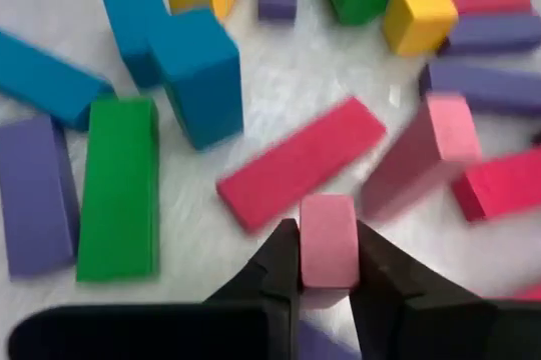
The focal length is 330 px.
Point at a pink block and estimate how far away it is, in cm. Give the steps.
Location: (327, 245)
Endpoints: (300, 251), (357, 250)
Apparent size = √((357 − 300)² + (251 − 250)²) = 57 px
Physical size ≈ 1.5 cm
Distance = focal length × physical size / apparent size = 330 × 1.5 / 57 = 8.7 cm
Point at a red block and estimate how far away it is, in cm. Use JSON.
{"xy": [300, 164], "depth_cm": 15.9}
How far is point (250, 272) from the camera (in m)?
0.070
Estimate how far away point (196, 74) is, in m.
0.123
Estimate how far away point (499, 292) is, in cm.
16.0
